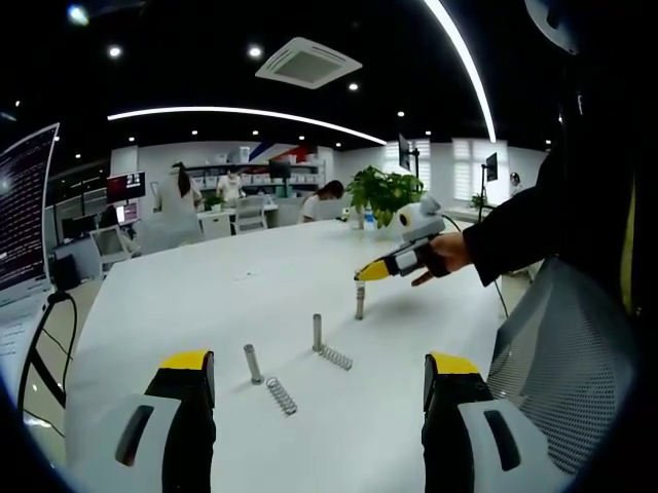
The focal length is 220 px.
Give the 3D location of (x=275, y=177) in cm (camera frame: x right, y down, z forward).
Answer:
(-101.6, -163.4, 432.2)

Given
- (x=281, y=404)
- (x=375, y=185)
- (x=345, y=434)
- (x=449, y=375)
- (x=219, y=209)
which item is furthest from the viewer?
(x=219, y=209)

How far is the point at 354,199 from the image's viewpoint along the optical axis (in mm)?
1005

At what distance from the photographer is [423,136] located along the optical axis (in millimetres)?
4652

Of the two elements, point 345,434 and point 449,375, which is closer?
point 449,375

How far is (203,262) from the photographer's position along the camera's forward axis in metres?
0.69

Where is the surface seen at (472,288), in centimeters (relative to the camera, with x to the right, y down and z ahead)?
(37.2, 8.4, 44.6)

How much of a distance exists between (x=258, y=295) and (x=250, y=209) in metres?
2.83

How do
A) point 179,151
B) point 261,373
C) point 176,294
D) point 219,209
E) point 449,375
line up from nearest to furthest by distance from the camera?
point 449,375
point 261,373
point 176,294
point 219,209
point 179,151

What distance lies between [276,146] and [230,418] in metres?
6.59

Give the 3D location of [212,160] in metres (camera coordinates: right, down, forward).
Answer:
(-2.831, -2.399, 4.684)

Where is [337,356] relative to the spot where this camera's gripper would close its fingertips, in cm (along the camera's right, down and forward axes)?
(1.7, 8.3, 16.3)

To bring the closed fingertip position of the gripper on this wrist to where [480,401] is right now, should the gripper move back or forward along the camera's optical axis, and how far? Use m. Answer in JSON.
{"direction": "back", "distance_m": 0.065}

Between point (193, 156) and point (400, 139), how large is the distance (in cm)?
489.4

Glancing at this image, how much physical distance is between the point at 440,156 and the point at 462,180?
825mm

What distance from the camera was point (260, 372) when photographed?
9.70 inches

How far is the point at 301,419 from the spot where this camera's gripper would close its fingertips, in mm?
133

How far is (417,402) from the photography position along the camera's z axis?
188 millimetres

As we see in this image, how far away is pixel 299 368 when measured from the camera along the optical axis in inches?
10.12

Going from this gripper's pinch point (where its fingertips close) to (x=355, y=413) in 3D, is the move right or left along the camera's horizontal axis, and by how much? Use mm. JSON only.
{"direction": "right", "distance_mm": 31}

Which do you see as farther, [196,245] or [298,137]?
[298,137]

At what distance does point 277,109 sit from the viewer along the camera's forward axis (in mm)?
3604

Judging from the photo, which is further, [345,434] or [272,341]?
[272,341]

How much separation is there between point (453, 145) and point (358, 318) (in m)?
5.71

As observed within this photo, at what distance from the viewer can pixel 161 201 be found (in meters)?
1.86

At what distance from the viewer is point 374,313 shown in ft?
1.26

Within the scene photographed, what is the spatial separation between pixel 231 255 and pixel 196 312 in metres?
0.42
